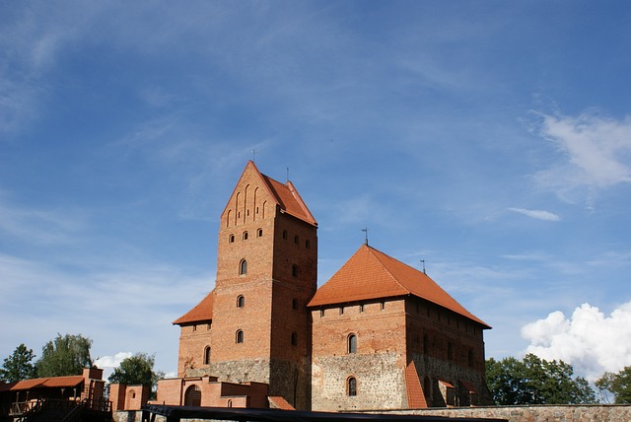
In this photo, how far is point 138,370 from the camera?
5903cm

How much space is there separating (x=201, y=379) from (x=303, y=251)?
31.9ft

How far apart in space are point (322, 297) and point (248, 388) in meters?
7.35

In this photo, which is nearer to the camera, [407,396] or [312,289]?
[407,396]

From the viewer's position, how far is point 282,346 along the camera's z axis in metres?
36.6

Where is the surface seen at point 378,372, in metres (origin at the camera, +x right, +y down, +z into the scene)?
(3.20, 8.25, 34.78)

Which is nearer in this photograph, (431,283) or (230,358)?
(230,358)

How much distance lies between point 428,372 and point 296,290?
863cm

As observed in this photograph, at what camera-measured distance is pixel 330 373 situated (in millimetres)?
36562

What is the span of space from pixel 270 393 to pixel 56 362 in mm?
27136

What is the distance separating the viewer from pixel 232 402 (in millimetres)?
32844

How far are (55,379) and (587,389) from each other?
160 feet

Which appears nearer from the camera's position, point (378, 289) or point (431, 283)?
point (378, 289)

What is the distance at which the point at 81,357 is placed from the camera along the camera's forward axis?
55438 millimetres

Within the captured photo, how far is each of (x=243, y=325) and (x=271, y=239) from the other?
5020 millimetres

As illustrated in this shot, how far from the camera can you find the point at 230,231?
40188 mm

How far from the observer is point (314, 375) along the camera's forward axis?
37.2 metres

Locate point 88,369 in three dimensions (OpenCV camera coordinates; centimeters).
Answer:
(-1118, 779, 3344)

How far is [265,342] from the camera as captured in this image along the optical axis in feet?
118

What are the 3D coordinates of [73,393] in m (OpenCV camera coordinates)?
(-12.38, 9.35, 34.75)

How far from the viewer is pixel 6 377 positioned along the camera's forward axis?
57.8 metres
